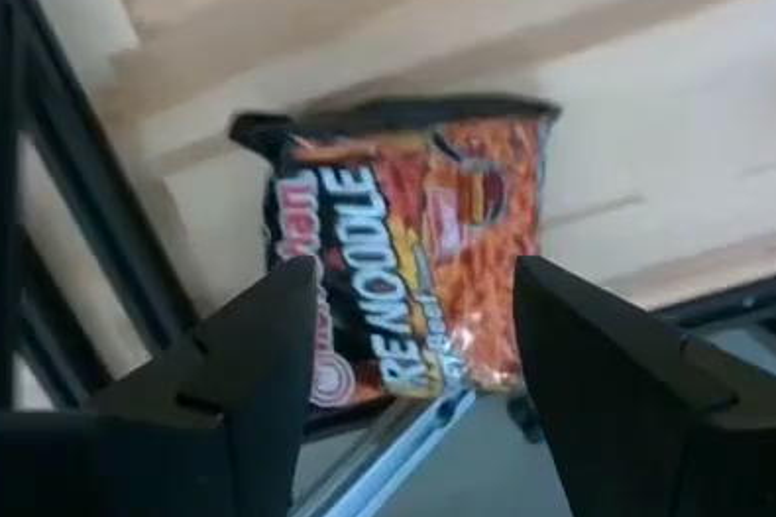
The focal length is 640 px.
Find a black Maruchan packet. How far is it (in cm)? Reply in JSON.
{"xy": [403, 185], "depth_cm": 22.6}
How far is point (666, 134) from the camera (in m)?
0.268
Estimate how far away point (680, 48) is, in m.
0.253
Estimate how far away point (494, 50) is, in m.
0.253
